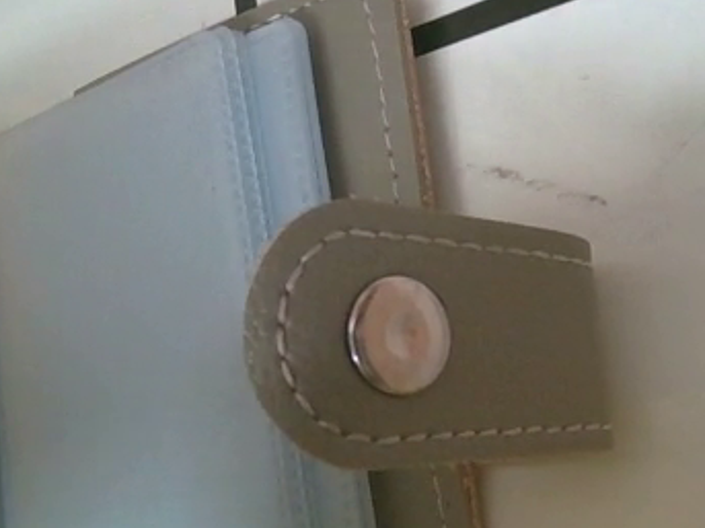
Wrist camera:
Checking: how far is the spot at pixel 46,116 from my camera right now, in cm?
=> 12.8cm
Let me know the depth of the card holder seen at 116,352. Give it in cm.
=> 11.5cm
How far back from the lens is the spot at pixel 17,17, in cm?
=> 15.1cm
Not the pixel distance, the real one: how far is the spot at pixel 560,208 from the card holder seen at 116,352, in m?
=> 0.064m
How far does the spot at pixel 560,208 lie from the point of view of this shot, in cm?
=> 9.3cm
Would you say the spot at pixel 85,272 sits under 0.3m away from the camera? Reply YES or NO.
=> YES
